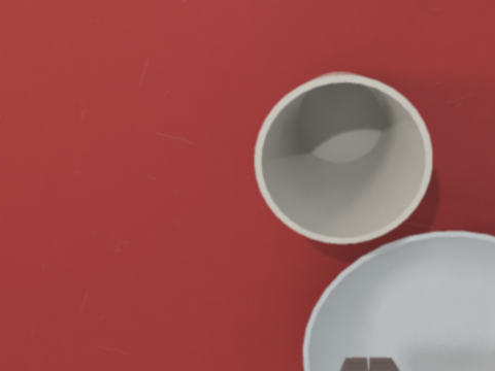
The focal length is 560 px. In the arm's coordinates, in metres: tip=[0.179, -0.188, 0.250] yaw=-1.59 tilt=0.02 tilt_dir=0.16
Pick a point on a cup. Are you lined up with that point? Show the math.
Cup: pixel (343, 159)
Spot straight below the gripper: (345, 144)
Offset right in the picture ≈ -0.001 m
Offset up in the picture ≈ -0.009 m
Picture right, in the arm's axes = (cos(yaw), sin(yaw)) = (cos(-1.59), sin(-1.59)) = (-0.019, -1.000)
Picture up, in the arm's axes = (-sin(yaw), cos(yaw)) = (1.000, -0.019)
Move = offset right × picture right + offset up × picture up = -0.001 × (-0.019, -1.000) + (-0.009) × (1.000, -0.019) = (-0.009, 0.001) m
Goal = tip + move = (0.179, -0.188) + (-0.009, 0.001) = (0.170, -0.187) m
Distance to move = √((-0.009)² + 0.001²) = 0.009 m
Lined up (within 0.02 m)? 0.009 < 0.02, so yes
